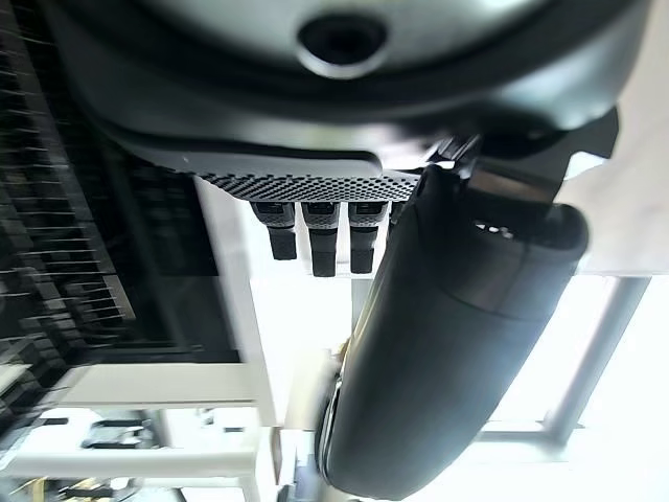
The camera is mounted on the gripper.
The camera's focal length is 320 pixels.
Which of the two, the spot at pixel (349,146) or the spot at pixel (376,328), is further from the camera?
The spot at pixel (376,328).
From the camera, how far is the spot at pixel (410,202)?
7.0 centimeters.
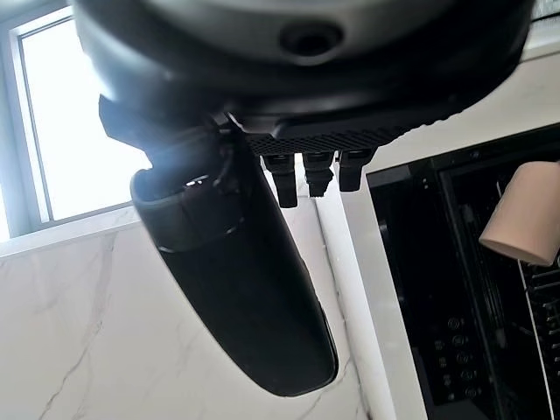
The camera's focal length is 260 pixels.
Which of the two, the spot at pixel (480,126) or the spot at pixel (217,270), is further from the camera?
The spot at pixel (480,126).
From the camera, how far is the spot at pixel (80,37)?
4.6 centimeters.
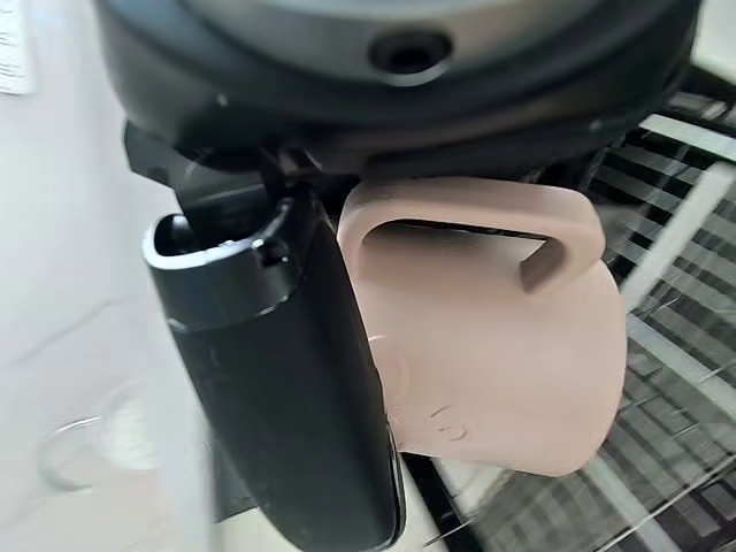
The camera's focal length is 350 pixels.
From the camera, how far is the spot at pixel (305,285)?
5.4 centimeters.
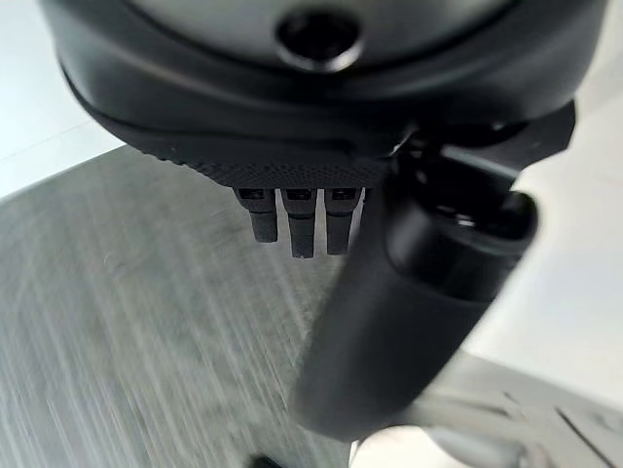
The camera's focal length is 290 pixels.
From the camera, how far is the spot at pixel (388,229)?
6.1 centimeters.
